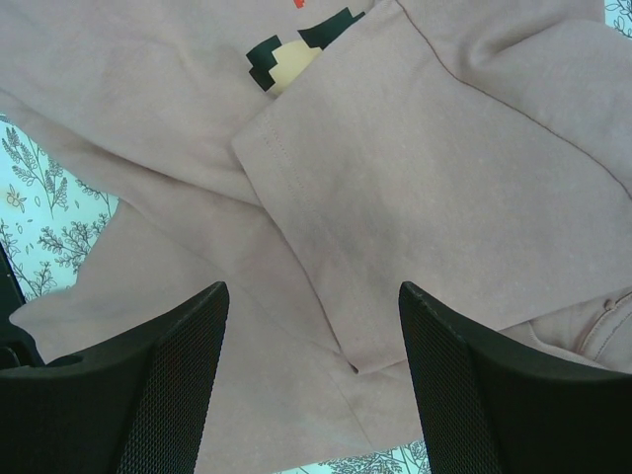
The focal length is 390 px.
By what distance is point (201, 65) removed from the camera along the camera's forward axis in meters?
0.231

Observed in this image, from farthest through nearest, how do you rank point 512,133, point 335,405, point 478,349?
point 335,405, point 512,133, point 478,349

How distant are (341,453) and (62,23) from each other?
32.5 cm

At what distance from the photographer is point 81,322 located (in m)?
0.260

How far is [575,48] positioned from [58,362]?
258 millimetres

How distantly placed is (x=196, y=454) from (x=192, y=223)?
15.8 centimetres

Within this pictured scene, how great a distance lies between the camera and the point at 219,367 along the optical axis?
0.257 m

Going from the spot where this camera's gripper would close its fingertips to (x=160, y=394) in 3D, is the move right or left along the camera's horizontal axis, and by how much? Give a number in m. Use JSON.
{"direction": "left", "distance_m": 0.033}

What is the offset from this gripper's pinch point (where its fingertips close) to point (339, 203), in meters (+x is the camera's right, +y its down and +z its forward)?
(0.015, -0.041, 0.083)

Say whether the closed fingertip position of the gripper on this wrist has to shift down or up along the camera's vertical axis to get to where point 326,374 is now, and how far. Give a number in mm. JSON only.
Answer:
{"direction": "down", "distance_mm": 67}

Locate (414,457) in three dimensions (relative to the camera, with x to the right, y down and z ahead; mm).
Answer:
(65, 144, 255)

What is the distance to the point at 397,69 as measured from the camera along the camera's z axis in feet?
0.703

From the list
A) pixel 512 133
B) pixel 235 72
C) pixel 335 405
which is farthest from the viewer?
pixel 335 405

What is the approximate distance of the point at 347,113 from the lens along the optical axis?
0.705 feet

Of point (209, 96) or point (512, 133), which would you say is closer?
point (512, 133)

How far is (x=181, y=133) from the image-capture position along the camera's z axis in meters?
0.237

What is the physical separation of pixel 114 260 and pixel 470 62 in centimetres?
24.5

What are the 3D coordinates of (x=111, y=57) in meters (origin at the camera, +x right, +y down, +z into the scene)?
(-0.125, -0.112, 0.234)

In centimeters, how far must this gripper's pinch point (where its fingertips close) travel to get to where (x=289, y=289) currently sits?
9.8

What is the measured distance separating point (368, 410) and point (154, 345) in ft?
0.660

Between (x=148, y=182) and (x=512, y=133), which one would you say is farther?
(x=148, y=182)

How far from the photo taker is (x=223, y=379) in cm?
25.8

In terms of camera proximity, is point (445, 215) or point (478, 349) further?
point (445, 215)

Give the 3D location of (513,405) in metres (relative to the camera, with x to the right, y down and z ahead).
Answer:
(0.032, 0.027, 0.062)

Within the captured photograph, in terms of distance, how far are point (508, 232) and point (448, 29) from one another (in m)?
0.121

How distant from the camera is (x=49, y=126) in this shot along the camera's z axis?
0.243 metres

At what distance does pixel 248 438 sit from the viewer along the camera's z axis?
0.861 ft
